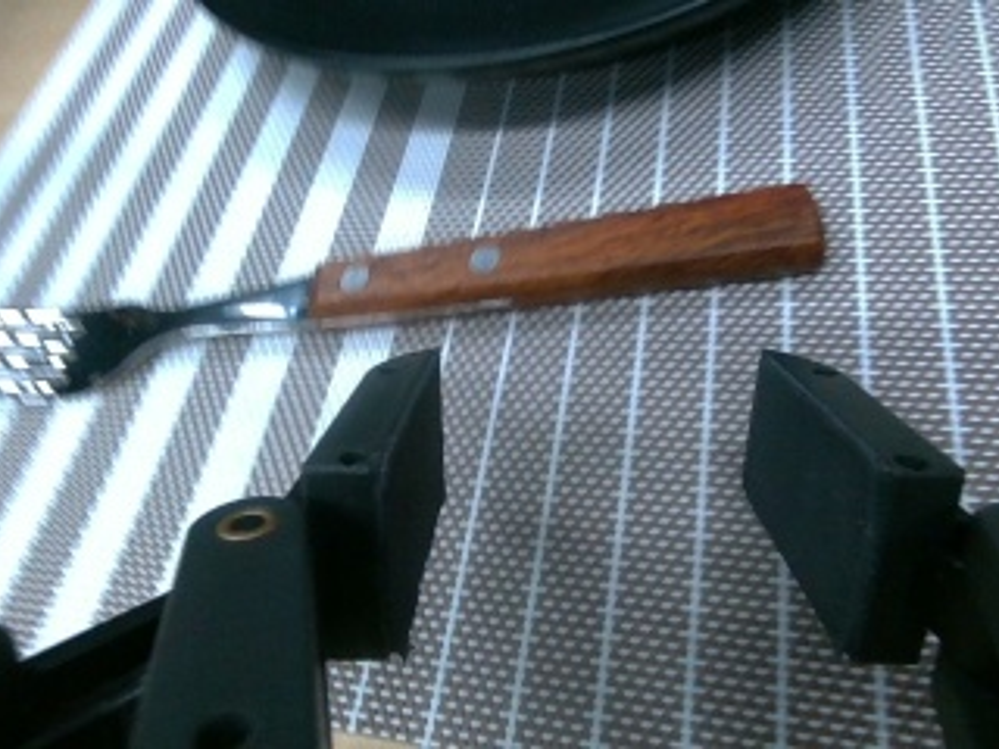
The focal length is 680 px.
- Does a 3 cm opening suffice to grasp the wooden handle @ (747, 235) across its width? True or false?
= true
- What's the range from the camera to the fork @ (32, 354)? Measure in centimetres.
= 16.3
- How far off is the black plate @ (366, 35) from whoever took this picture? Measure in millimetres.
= 166
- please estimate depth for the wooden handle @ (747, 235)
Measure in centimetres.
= 12.1
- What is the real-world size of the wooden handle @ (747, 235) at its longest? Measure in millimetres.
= 98
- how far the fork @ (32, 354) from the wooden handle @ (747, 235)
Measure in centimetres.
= 16.6
